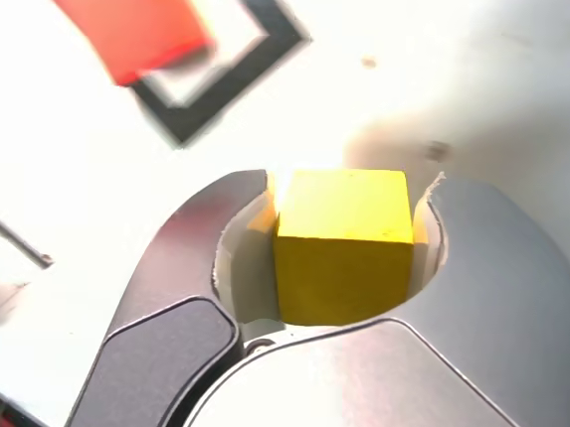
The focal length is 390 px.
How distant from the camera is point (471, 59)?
0.163m

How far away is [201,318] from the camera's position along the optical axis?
0.232ft

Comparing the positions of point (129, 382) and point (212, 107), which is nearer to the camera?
point (129, 382)

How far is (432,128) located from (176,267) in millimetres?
146

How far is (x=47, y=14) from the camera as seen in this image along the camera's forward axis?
192mm

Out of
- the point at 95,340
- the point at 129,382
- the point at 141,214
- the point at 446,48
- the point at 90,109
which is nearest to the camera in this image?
the point at 129,382

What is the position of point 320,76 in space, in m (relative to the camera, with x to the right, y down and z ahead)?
(0.017, -0.064, 0.180)

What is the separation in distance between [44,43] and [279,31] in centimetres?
12.9

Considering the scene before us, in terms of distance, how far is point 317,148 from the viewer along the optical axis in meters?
0.201

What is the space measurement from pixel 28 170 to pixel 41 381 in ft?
0.981

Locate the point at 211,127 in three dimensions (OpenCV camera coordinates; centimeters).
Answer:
(-4.0, -4.6, 20.8)

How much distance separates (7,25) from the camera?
20.0 cm

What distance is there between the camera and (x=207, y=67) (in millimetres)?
190

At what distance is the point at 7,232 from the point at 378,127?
0.290 meters

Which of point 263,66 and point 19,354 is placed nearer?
point 263,66

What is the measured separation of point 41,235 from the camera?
290 millimetres

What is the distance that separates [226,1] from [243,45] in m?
0.019

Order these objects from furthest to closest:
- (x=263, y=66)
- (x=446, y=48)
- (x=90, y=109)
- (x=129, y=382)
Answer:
(x=90, y=109)
(x=263, y=66)
(x=446, y=48)
(x=129, y=382)

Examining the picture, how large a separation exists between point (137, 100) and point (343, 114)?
11.1 cm

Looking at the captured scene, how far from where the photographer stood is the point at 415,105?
17.8cm

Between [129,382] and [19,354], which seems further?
[19,354]

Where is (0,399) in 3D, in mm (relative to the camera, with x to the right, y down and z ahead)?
(-362, 237, 482)

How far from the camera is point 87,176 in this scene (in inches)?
9.71
